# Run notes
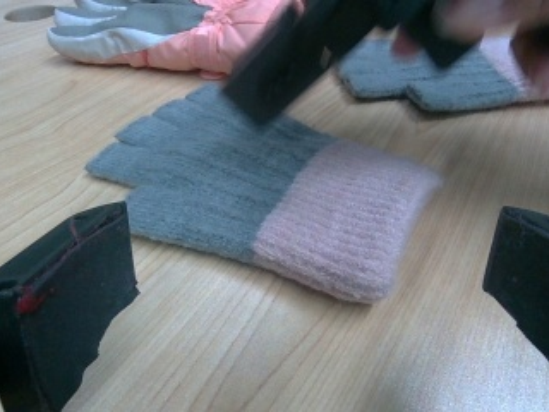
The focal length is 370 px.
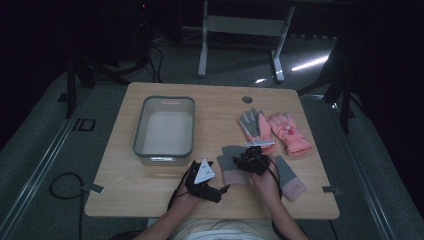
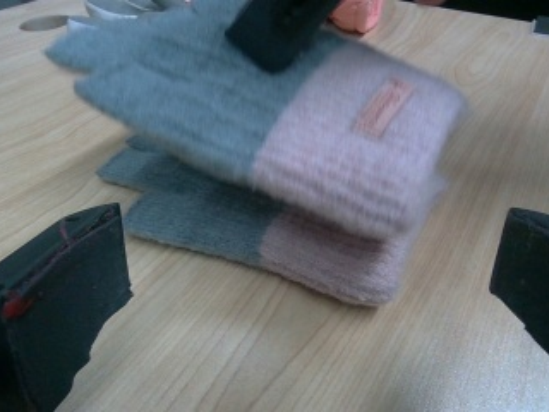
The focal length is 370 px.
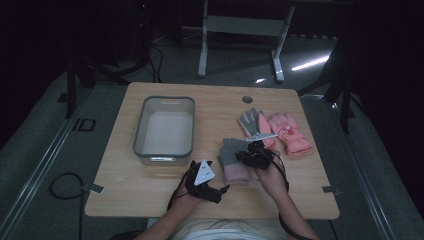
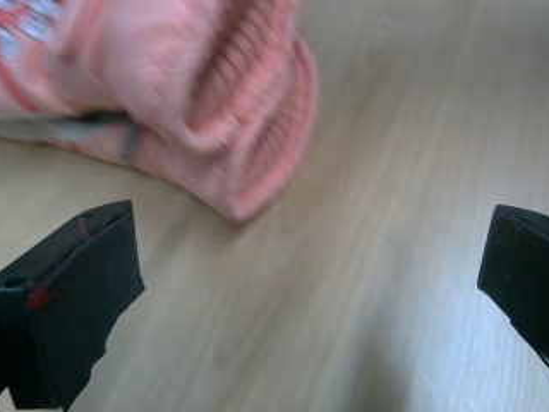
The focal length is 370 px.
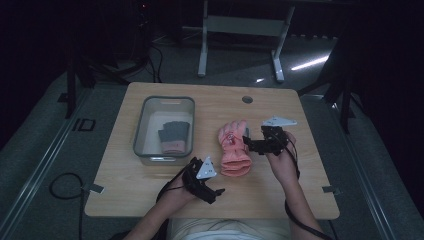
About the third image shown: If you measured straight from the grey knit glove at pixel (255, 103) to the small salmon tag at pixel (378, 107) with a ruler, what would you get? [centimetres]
approx 4.4 centimetres
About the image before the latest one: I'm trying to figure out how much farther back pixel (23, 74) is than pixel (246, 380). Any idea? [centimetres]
Pixel (23, 74) is farther by 2.0 centimetres.
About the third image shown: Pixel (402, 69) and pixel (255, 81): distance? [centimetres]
Just about 5.7 centimetres.
